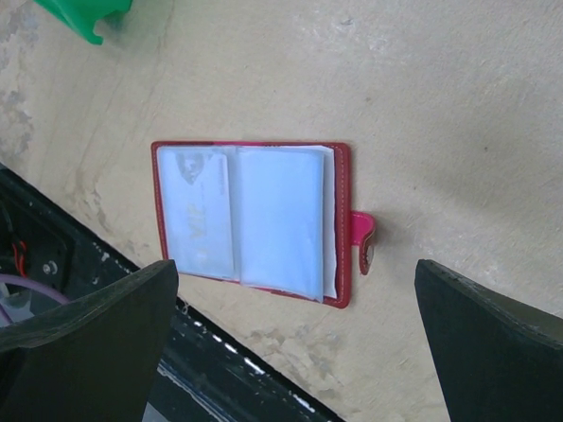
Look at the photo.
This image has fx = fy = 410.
Stitching this image onto the left end of a panorama, would the white credit card near (192,166) sit nearer the stitch line than the far edge?
[A] no [B] yes
[A] no
To find the white credit card near (192,166) in a copy of this photo rotated 180 degrees, should you look on the right or left?
[A] right [B] left
[A] right
